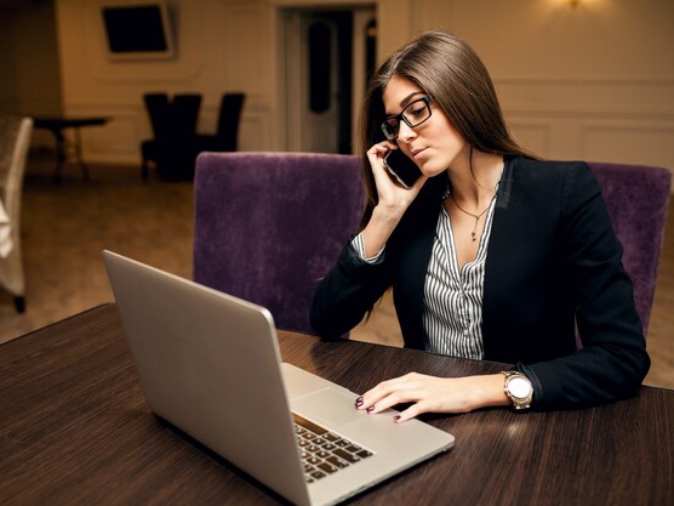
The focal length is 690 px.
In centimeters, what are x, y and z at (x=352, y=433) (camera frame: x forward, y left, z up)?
(81, -2, -21)

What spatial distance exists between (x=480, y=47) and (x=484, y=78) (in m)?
6.60

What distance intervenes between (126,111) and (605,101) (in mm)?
6252

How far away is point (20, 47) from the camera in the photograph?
11.5m

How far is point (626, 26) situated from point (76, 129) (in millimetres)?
7209

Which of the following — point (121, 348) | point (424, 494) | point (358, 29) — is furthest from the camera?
point (358, 29)

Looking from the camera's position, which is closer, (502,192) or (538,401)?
(538,401)

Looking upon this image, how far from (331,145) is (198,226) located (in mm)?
8204

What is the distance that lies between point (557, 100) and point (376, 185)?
21.3 ft

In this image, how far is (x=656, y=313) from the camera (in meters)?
3.65

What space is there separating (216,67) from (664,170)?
8.30m

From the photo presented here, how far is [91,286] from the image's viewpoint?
4087 millimetres

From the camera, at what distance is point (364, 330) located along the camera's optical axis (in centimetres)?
338

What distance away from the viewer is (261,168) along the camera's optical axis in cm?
161

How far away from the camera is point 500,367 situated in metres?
1.03

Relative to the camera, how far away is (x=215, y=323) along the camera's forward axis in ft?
2.13

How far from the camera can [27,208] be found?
6.56 m

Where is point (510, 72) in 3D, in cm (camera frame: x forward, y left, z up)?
(733, -186, 193)

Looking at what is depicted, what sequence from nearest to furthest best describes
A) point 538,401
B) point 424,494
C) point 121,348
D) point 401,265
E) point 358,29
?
point 424,494
point 538,401
point 121,348
point 401,265
point 358,29

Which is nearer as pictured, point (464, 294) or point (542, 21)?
point (464, 294)

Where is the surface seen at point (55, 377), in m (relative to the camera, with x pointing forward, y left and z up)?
(1.01, 0.41, -0.18)

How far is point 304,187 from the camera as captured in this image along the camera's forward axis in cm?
157
